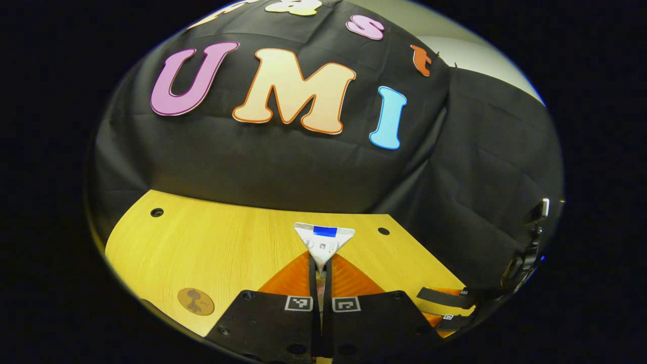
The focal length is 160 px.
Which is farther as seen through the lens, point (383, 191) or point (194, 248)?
point (383, 191)

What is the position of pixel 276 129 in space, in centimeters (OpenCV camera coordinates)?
(-13.5, -18.7, 43.6)

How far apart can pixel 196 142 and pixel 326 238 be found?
498 mm

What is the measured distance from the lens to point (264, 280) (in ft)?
0.920

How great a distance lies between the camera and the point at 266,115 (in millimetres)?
404

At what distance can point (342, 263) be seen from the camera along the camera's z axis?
11.3 centimetres

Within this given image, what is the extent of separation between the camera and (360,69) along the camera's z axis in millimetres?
402

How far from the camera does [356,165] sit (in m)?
0.574

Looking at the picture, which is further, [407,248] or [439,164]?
[439,164]

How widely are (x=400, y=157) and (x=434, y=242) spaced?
20.80 inches

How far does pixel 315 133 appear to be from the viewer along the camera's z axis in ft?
1.559

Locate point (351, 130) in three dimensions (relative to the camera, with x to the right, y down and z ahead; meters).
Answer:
(0.097, -0.209, 0.502)

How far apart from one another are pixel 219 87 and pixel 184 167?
1.020ft

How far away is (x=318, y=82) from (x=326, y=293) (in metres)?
0.529

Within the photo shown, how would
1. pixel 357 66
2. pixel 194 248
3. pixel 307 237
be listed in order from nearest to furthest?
pixel 307 237
pixel 194 248
pixel 357 66

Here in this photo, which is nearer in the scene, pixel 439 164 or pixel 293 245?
pixel 293 245

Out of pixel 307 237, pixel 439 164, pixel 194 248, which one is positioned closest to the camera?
pixel 307 237

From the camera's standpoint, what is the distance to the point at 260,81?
1.116 feet

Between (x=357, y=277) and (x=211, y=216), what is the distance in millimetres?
508

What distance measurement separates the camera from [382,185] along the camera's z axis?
0.666 meters

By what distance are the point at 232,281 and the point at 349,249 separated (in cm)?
34.7

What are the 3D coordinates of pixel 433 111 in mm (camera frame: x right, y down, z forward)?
(501, -380, 528)

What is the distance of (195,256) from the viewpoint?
0.861 feet
